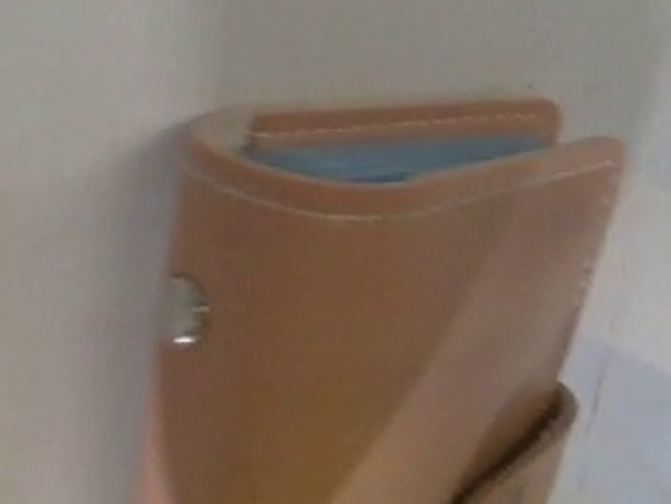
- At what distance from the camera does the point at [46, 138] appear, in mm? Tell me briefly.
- About 88 mm.
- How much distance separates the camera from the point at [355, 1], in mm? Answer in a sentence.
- It's 114 mm away.
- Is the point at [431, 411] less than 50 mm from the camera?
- no
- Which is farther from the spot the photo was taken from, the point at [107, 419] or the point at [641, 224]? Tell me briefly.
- The point at [641, 224].
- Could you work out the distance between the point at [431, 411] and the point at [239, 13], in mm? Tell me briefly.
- Best guess: 48 mm.
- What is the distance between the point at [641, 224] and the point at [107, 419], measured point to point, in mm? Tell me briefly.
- Best guess: 125 mm.
